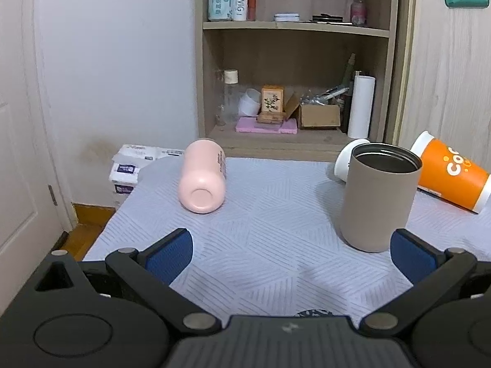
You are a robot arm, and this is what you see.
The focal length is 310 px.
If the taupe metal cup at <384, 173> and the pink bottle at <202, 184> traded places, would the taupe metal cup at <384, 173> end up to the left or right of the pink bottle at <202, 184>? left
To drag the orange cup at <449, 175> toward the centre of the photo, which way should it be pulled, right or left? left
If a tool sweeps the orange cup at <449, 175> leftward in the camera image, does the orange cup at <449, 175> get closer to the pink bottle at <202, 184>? yes
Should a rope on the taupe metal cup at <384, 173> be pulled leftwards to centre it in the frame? yes
